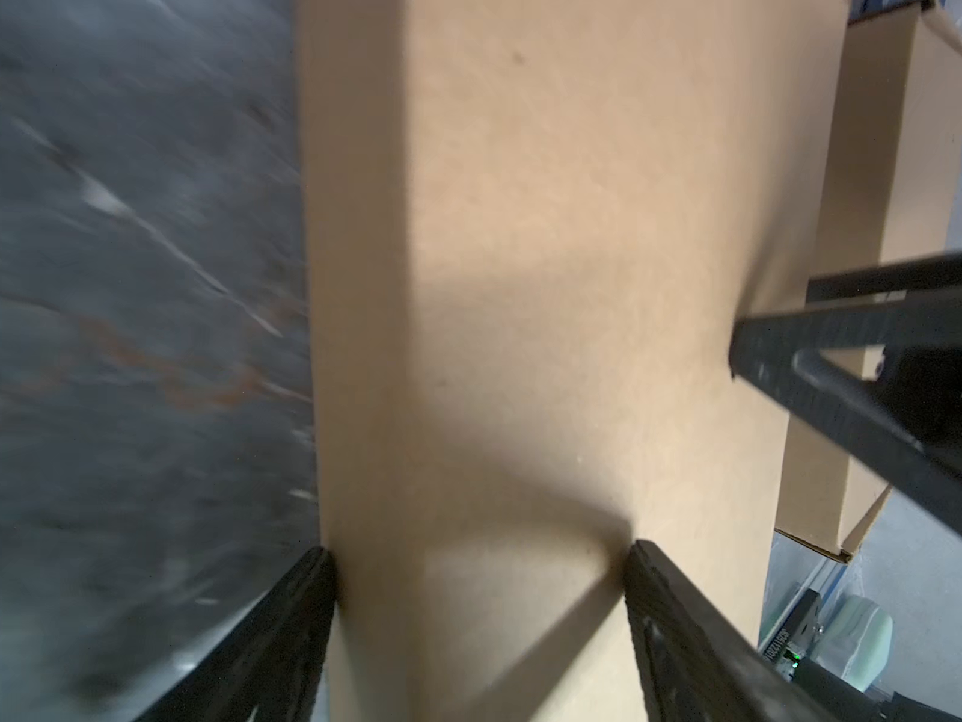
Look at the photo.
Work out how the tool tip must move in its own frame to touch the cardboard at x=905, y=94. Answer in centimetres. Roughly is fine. Right: 21 centimetres, up: 10 centimetres, forward: 16 centimetres.
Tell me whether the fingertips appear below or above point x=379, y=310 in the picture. Below.
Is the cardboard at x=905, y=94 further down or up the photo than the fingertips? Up.
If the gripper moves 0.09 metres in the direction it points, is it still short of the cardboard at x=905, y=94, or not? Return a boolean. True
